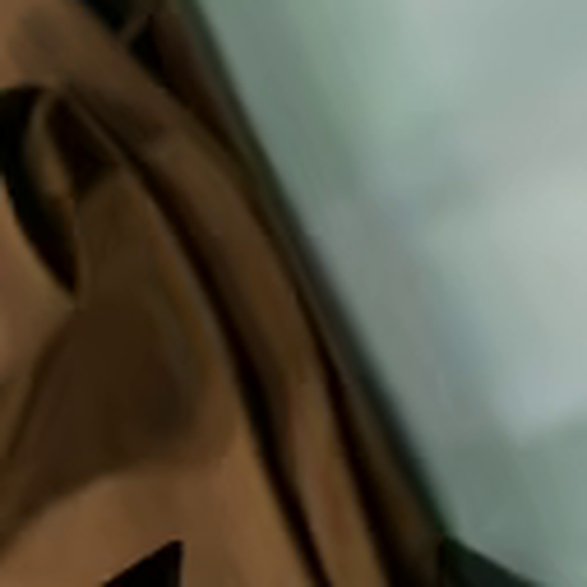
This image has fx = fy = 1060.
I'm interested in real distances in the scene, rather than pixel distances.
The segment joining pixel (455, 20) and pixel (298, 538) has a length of 10 centimetres.
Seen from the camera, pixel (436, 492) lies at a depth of 19 centimetres.
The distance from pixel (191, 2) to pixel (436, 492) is 10 centimetres.
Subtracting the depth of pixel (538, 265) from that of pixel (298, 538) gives 4 centimetres.
